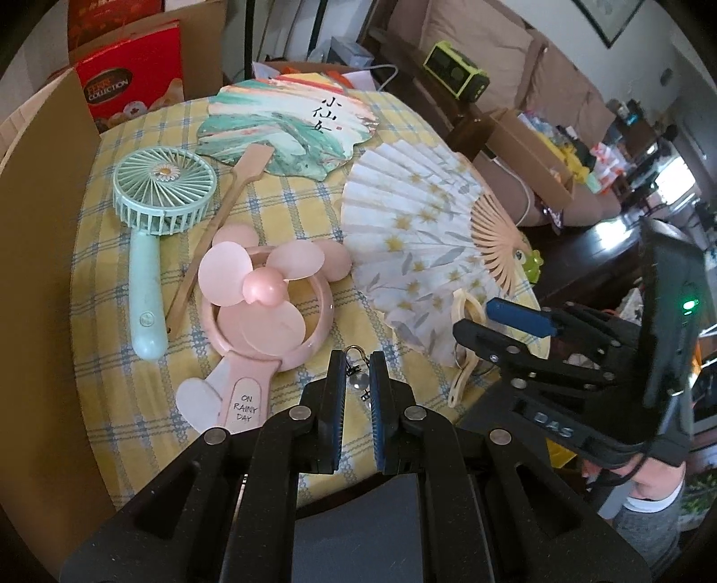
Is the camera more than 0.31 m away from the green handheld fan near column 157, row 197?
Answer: No.
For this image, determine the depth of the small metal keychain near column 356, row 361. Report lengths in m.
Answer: Approx. 0.175 m.
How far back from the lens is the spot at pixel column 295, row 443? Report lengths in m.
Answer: Approx. 0.069 m.
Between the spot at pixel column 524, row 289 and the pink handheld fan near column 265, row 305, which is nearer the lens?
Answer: The pink handheld fan near column 265, row 305.
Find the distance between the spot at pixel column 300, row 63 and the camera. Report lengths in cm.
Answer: Approx. 53.5 cm.
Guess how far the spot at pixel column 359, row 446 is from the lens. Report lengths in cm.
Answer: Approx. 15.3 cm.
